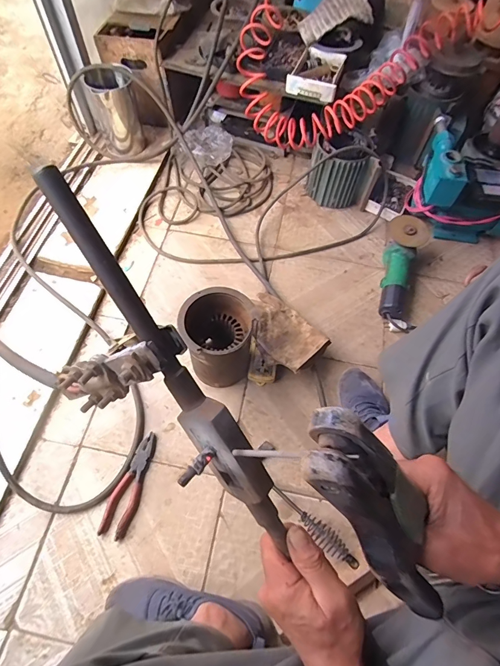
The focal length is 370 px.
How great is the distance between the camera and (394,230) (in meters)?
0.953

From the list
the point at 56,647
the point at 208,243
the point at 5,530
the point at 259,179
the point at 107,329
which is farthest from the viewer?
the point at 259,179

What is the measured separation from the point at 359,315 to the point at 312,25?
866 mm

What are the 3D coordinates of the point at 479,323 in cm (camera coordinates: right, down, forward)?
(26.2, -1.1, 42.7)

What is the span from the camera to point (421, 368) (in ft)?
1.803

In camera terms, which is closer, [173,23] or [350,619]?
[350,619]

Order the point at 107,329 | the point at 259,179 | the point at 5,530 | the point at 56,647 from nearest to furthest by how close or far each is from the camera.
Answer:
the point at 56,647 → the point at 5,530 → the point at 107,329 → the point at 259,179

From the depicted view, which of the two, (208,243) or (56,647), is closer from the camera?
(56,647)

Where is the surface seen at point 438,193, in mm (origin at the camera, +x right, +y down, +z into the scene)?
(461, -340, 910)

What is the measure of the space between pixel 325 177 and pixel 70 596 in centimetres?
109.2

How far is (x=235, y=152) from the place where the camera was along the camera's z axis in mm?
1186

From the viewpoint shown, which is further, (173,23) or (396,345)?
(173,23)

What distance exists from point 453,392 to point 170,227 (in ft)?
2.703

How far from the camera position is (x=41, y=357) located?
0.833m

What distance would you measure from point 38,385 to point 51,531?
291mm

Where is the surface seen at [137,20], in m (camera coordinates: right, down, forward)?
(-0.323, -0.903, 1.075)

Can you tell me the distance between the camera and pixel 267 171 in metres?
1.163

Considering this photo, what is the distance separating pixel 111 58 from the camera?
108.1 cm

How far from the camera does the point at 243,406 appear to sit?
80.4cm

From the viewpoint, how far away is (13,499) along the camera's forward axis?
0.707 meters

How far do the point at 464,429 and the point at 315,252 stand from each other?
669 mm

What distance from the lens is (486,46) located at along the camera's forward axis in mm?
1077

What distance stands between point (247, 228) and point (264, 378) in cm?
45.8
